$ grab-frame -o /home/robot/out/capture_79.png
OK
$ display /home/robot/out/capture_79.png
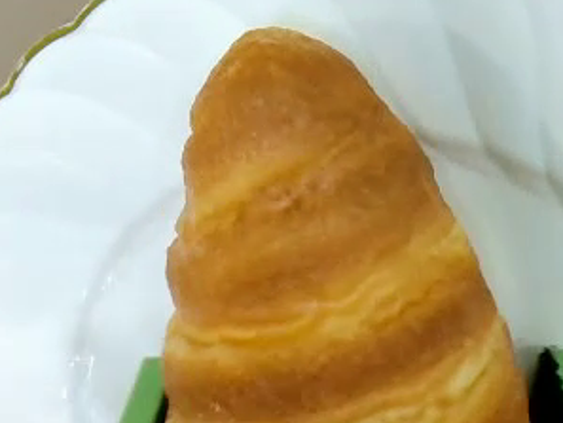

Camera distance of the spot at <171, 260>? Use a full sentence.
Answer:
The camera sees the spot at <171, 260> at a depth of 113mm.
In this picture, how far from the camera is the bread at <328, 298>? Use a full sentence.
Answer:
The camera is separated from the bread at <328, 298> by 100mm.
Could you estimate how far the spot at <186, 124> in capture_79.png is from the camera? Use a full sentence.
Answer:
The spot at <186, 124> in capture_79.png appears at a camera distance of 129mm.
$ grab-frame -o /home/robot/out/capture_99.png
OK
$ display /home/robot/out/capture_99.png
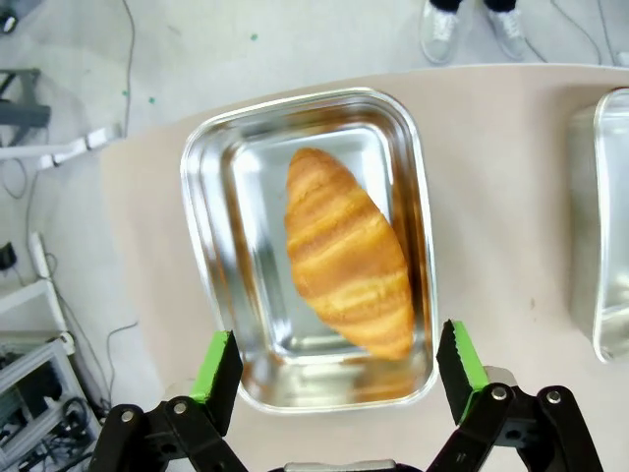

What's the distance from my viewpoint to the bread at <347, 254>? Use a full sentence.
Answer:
The distance between the camera and the bread at <347, 254> comes out to 194mm.
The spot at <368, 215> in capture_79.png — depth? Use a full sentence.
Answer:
The depth of the spot at <368, 215> in capture_79.png is 100mm.
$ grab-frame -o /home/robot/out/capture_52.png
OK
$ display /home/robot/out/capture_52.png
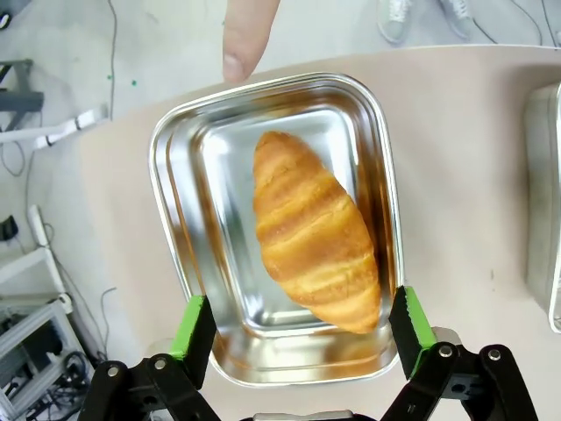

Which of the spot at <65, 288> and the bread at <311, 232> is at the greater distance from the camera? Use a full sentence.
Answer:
Between the spot at <65, 288> and the bread at <311, 232>, the greater distance from the camera belongs to the spot at <65, 288>.
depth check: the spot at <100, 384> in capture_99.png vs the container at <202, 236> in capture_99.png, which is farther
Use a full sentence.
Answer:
When the spot at <100, 384> in capture_99.png and the container at <202, 236> in capture_99.png are compared by camera distance, the farther is the spot at <100, 384> in capture_99.png.
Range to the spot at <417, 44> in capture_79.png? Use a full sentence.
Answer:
The spot at <417, 44> in capture_79.png is at a depth of 116mm.
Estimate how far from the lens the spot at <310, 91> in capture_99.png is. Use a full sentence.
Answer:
The camera sees the spot at <310, 91> in capture_99.png at a depth of 220mm.
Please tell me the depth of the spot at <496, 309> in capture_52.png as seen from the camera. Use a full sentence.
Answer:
Seen from the camera, the spot at <496, 309> in capture_52.png lies at a depth of 215mm.
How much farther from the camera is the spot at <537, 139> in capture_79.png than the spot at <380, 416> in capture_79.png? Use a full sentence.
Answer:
The additional distance from the camera to the spot at <537, 139> in capture_79.png, beyond the spot at <380, 416> in capture_79.png, is 20mm.
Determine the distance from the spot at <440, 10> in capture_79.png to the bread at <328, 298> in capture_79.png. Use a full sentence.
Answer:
The direct distance between the spot at <440, 10> in capture_79.png and the bread at <328, 298> in capture_79.png works out to 53mm.
